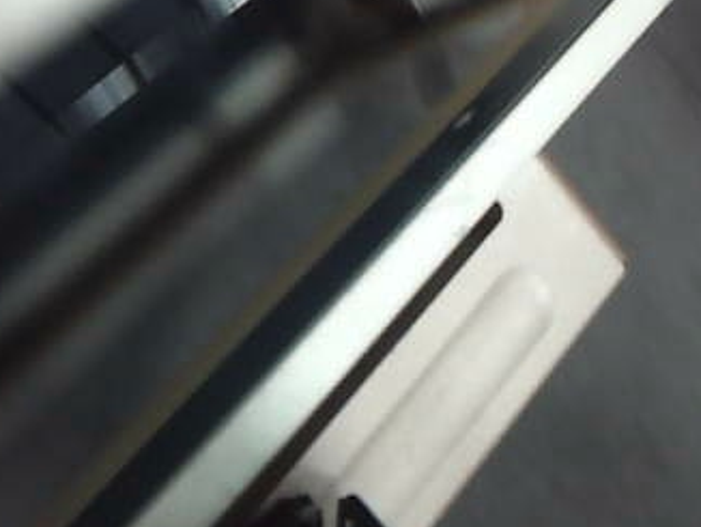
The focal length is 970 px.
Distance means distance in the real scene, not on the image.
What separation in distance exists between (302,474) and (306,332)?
20 mm

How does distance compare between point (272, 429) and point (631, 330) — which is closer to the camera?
point (272, 429)

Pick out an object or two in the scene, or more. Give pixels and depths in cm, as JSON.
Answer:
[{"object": "handle", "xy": [484, 368], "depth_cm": 13.8}]

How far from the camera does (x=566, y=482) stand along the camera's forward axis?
12.71 inches

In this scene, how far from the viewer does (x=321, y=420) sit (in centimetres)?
10.7

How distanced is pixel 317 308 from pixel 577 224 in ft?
0.20

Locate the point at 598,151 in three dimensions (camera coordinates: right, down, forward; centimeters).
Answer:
(9.2, -4.2, 36.8)

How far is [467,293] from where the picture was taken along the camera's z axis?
13.5cm

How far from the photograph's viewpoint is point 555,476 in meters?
0.32

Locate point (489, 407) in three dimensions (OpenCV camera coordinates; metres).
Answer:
(0.020, 0.021, 0.139)

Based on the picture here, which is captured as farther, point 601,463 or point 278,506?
point 601,463

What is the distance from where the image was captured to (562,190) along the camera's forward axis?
147 mm

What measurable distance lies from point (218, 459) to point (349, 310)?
20 millimetres

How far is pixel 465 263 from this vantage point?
13.1 cm

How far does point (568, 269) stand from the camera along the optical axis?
148mm

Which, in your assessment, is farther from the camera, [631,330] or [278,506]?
[631,330]

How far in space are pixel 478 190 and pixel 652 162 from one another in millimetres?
283

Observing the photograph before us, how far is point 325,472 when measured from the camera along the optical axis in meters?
0.12
